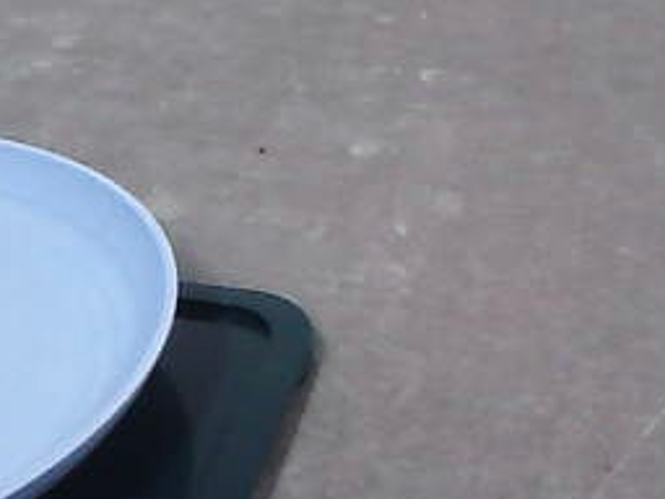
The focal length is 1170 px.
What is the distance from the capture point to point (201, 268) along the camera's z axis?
15.51 inches

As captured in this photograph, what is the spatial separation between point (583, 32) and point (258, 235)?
0.854 ft

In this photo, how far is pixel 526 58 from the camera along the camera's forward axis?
1.837 ft

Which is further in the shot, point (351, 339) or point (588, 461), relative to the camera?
point (351, 339)

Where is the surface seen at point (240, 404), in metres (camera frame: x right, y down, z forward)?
(-0.025, 0.042, 0.325)

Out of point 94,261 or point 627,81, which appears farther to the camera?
point 627,81

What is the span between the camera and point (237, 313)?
0.361 m

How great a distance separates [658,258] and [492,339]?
0.082 metres

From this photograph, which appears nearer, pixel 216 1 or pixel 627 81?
pixel 627 81

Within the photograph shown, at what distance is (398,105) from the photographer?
1.673 feet

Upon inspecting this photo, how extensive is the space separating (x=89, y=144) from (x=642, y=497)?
0.867 feet

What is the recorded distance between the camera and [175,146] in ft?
1.539

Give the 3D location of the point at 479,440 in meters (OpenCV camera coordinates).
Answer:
(0.040, 0.053, 0.320)

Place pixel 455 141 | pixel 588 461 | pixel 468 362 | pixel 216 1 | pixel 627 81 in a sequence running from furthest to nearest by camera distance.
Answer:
pixel 216 1, pixel 627 81, pixel 455 141, pixel 468 362, pixel 588 461

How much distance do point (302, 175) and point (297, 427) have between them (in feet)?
0.488

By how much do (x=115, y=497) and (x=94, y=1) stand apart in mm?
365

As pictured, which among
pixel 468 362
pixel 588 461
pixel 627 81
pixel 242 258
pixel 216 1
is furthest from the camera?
pixel 216 1

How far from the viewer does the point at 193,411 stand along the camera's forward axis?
324 millimetres

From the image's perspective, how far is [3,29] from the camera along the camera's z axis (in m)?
0.565

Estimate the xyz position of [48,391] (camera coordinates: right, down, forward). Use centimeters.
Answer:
(-7.5, 3.8, 32.3)

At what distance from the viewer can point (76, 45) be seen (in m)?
0.553

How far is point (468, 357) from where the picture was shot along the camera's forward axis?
1.160 ft

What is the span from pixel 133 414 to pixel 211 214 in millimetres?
118
